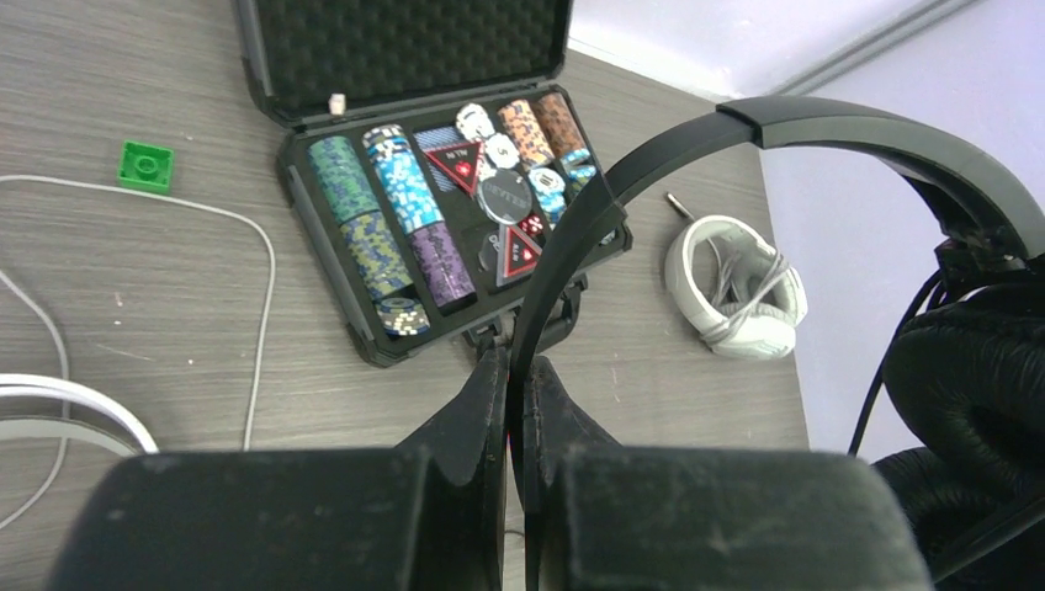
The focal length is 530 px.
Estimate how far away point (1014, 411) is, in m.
0.120
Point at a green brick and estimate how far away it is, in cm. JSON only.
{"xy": [147, 160], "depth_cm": 40.2}
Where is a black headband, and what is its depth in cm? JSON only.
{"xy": [981, 203], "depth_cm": 10.8}
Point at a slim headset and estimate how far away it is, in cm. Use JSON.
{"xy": [963, 411], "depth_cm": 13.2}
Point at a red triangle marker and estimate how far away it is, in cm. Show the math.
Location: (520, 251)
Endpoints: (517, 278), (520, 229)
Apparent span = sqrt((520 - 517)**2 + (278 - 229)**2) = 49 px
Real span ~ 5.1 cm
Distance from the camera = focal length * real span / apparent span = 530 * 5.1 / 49 = 55.2 cm
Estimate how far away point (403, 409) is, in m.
0.487
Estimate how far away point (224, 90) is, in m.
0.463
